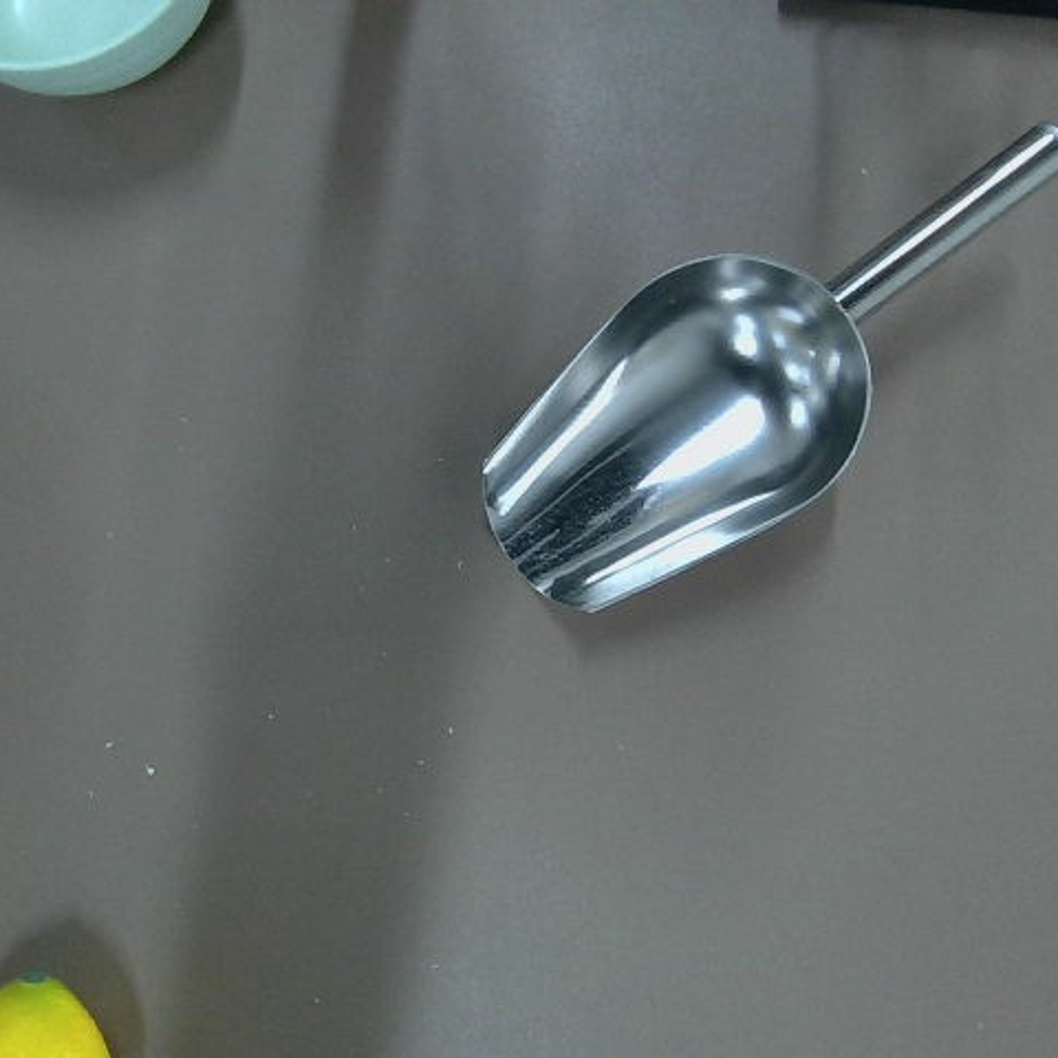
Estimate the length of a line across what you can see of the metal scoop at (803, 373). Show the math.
Actual size ≈ 8.1 cm
Edges: (735, 256), (852, 456)
Size in the image = √((852 - 735)² + (456 - 256)²) = 232 px
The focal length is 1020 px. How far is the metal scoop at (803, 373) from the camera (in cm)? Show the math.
Depth = focal length × actual size / size in the image = 1020 × 8.1 / 232 = 35.6 cm
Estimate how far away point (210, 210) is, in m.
0.420
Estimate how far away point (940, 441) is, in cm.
38.9
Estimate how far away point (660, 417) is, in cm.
37.4
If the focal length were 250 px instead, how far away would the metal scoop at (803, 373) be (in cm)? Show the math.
Depth = focal length × actual size / size in the image = 250 × 8.1 / 232 = 8.7 cm
